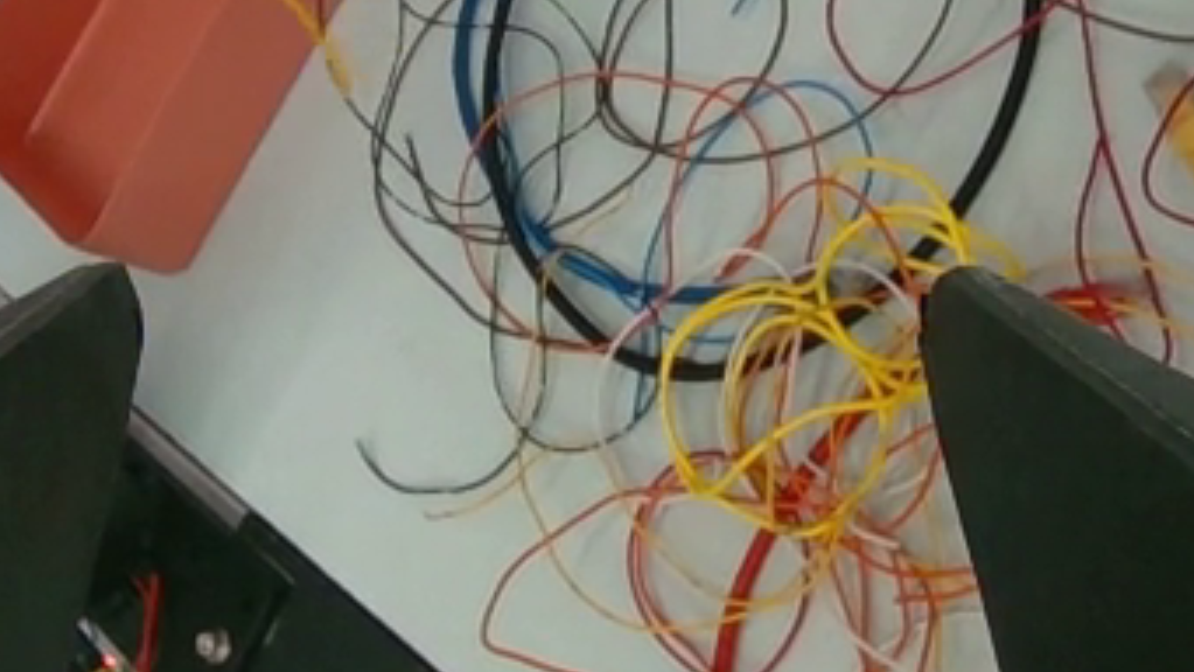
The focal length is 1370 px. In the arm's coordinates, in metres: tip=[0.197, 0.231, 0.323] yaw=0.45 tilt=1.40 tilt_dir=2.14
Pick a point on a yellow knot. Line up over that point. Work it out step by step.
Yellow knot: at (824, 323)
Spot straight below the gripper: (1183, 615)
Offset right in the picture ~ -0.084 m
Offset up in the picture ~ 0.093 m
Picture right, in the arm's axes = (cos(yaw), sin(yaw)) = (cos(0.45), sin(0.45)) = (0.900, 0.435)
Picture up, in the arm's axes = (-sin(yaw), cos(yaw)) = (-0.435, 0.900)
Move = offset right * picture right + offset up * picture up = -0.084 * (0.900, 0.435) + 0.093 * (-0.435, 0.900) = (-0.116, 0.047) m
New position = tip + move = (0.197, 0.231) + (-0.116, 0.047) = (0.081, 0.278) m
Distance to move = sqrt((-0.116)**2 + 0.047**2) = 0.125 m
Lined up before moving (within 0.02 m)? 0.125 >= 0.02, so no
